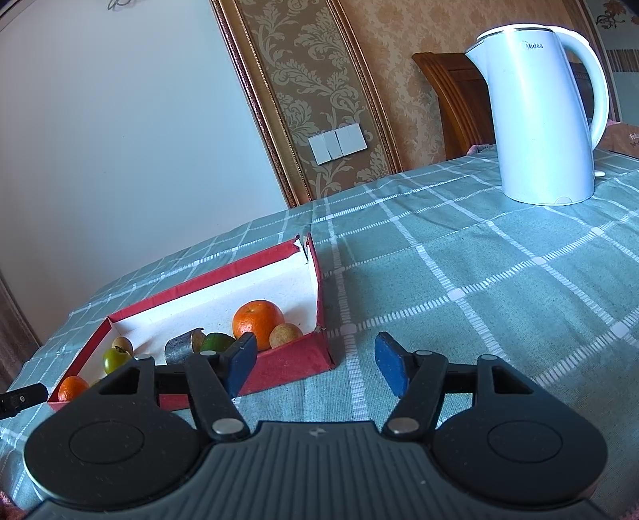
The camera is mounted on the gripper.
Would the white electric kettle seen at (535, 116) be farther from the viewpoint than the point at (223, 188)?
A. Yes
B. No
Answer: B
